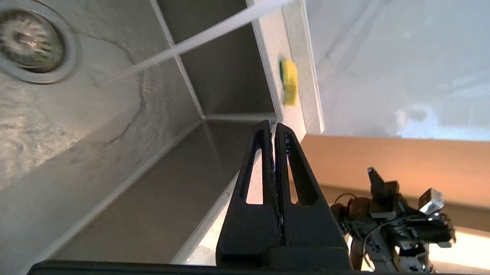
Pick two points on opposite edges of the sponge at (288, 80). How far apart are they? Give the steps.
Actual size ≈ 9.6 cm
Opposite edges: (288, 59), (290, 105)
Apparent size = √((290 - 288)² + (105 - 59)²) = 46 px
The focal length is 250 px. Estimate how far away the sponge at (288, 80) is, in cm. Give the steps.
Distance from the camera = focal length · actual size / apparent size = 250 · 9.6 / 46 = 52.2 cm
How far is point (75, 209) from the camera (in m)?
0.395
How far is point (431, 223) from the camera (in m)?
0.490
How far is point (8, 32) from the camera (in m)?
0.336
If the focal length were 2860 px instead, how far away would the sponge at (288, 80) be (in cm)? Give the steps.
Distance from the camera = focal length · actual size / apparent size = 2860 · 9.6 / 46 = 596.9 cm
